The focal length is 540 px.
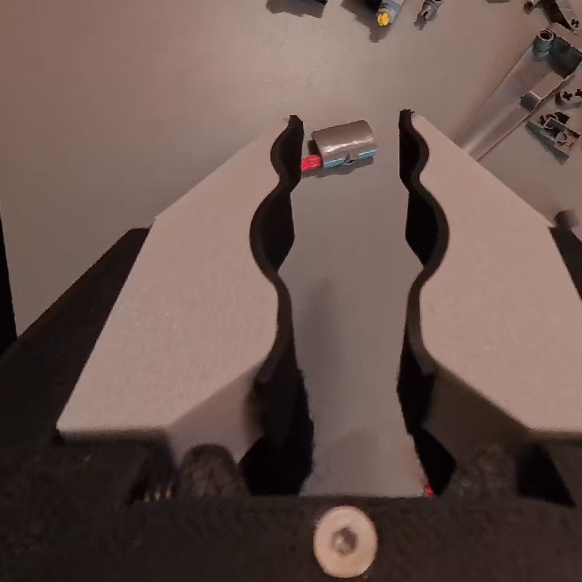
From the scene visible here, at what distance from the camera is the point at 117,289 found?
8.6 centimetres

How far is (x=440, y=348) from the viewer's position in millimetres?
74

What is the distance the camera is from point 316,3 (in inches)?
8.26

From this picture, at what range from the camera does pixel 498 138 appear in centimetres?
21.5

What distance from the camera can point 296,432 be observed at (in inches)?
7.72

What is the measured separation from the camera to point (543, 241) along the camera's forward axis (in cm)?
8.7

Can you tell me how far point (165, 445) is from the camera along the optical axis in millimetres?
70

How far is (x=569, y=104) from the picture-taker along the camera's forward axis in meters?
0.223

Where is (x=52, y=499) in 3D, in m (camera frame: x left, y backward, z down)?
(0.024, -0.066, 0.020)

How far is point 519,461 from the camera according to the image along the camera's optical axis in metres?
0.067

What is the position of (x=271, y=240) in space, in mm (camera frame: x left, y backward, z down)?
(3, -101, -11)
